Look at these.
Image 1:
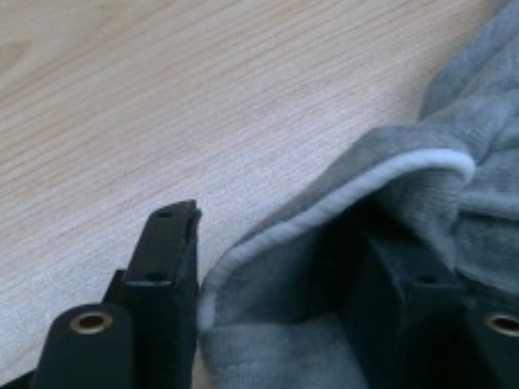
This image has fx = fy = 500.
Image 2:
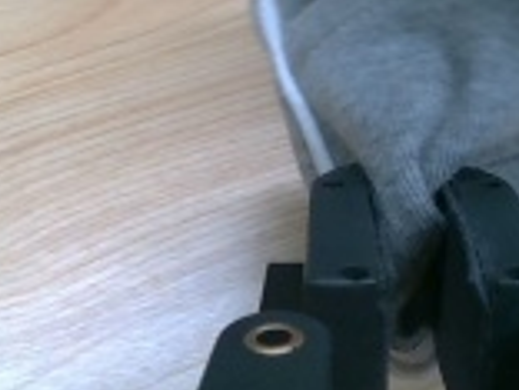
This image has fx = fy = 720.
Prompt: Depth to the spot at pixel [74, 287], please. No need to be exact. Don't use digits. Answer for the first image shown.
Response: One hundred thirty millimetres

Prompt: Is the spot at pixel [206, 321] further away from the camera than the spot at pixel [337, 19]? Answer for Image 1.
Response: No

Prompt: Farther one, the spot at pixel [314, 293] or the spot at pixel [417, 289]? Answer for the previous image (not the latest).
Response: The spot at pixel [314, 293]

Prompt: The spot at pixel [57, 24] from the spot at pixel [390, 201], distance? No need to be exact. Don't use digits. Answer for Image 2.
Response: One hundred twenty-two millimetres

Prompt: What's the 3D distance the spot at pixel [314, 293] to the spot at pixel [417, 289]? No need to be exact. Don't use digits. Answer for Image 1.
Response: Thirty-four millimetres

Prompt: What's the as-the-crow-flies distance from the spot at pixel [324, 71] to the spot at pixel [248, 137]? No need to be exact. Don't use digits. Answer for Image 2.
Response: Fifty-eight millimetres

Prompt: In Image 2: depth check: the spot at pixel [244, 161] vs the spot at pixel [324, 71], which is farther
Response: The spot at pixel [244, 161]

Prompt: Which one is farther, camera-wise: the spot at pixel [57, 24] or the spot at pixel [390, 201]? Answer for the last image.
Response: The spot at pixel [57, 24]

